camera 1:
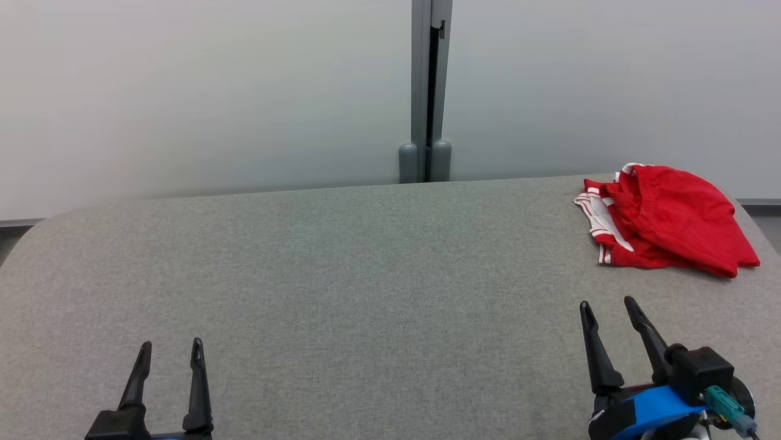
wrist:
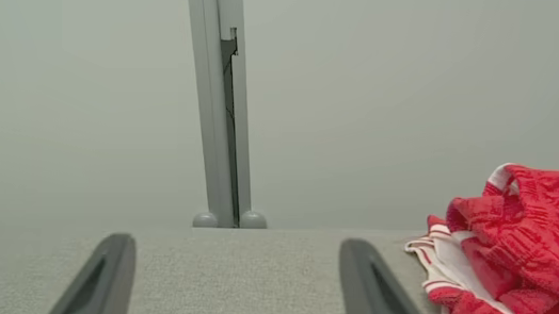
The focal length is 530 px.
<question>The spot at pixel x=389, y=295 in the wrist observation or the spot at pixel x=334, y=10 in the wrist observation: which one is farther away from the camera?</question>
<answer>The spot at pixel x=334, y=10 in the wrist observation</answer>
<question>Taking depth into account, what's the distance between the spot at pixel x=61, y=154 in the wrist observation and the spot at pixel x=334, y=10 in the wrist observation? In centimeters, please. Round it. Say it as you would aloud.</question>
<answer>Forty-three centimetres</answer>
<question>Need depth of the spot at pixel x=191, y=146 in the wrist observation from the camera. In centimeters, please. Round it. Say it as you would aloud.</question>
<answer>Seventy-four centimetres</answer>
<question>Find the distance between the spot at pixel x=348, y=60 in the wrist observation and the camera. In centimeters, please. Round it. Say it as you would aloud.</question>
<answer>Sixty-nine centimetres</answer>
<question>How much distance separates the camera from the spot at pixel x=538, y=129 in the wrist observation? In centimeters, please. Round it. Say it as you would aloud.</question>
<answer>Seventy centimetres</answer>
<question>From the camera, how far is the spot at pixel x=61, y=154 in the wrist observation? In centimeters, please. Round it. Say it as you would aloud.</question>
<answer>Seventy-five centimetres</answer>
